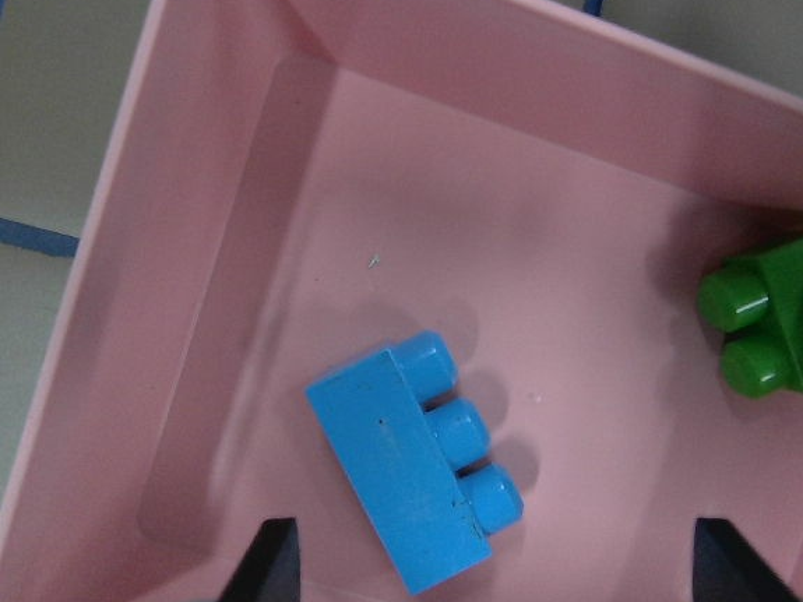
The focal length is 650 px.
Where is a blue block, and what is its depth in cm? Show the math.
Location: (401, 451)
Opposite edges: (368, 356), (472, 565)
Size in the image = √((472 − 368)² + (565 − 356)²) = 233 px
Actual size ≈ 9.5 cm
Distance from the camera = focal length × actual size / size in the image = 650 × 9.5 / 233 = 26.5 cm
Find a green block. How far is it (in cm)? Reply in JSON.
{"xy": [786, 302], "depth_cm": 27.1}
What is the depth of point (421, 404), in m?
0.267
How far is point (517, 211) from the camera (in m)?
0.292
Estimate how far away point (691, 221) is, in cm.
29.8
